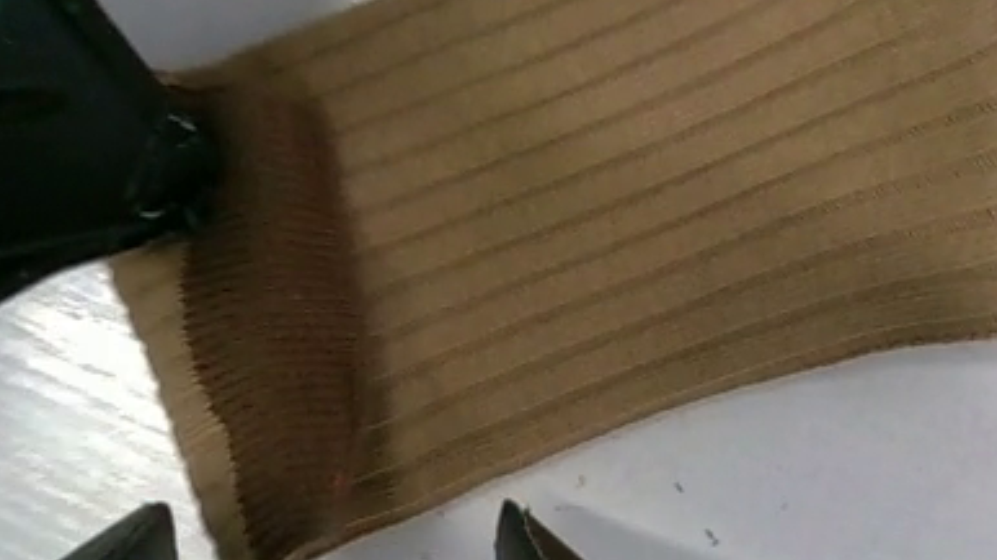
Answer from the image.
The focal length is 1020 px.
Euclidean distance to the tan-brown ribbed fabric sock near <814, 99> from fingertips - 9.3 cm
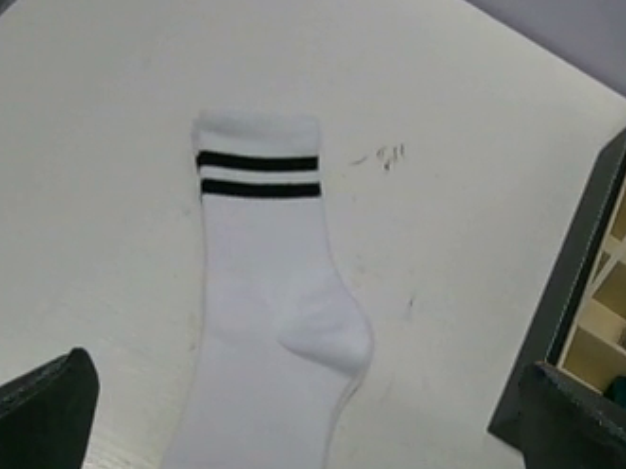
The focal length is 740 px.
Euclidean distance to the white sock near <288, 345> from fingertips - 25.5 cm
